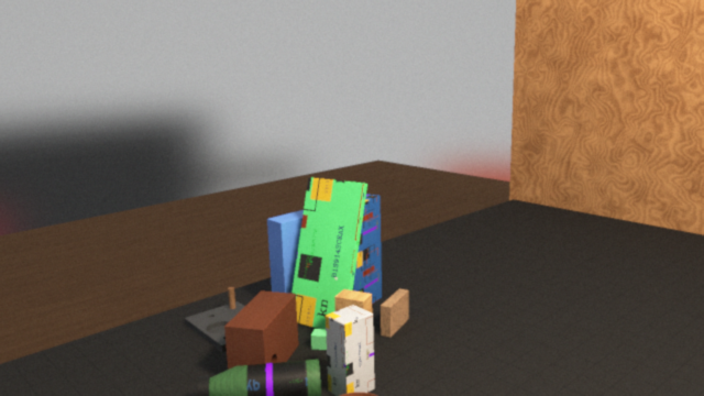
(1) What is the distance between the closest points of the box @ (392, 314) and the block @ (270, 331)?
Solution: Approx. 12 centimeters
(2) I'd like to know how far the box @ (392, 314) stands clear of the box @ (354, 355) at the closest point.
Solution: Approx. 12 centimeters
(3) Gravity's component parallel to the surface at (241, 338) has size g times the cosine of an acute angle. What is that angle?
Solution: Approx. 0 deg
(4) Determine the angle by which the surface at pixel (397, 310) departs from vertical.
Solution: Approx. 1 deg
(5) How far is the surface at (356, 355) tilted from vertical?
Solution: Approx. 0 deg
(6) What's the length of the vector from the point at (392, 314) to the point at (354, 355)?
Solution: Approx. 17 centimeters
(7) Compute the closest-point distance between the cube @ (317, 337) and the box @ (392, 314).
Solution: Approx. 8 centimeters
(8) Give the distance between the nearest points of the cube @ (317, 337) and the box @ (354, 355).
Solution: Approx. 9 centimeters
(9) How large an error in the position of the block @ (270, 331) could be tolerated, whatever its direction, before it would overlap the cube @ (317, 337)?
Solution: Approx. 2 centimeters
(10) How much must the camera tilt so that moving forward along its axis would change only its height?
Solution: Approx. 76 deg
